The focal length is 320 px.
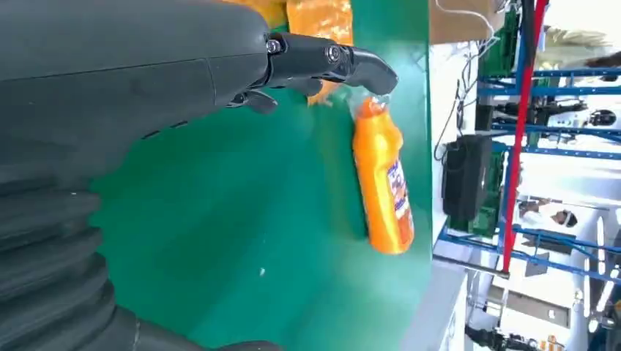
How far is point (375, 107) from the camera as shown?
44.5 cm

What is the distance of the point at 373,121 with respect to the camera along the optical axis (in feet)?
1.462

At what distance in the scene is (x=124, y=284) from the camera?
0.246 metres

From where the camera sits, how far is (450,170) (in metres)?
0.968

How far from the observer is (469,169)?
952mm

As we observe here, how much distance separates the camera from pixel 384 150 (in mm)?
459

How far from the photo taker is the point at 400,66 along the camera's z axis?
59.0 cm

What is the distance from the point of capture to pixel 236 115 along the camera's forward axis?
12.24 inches
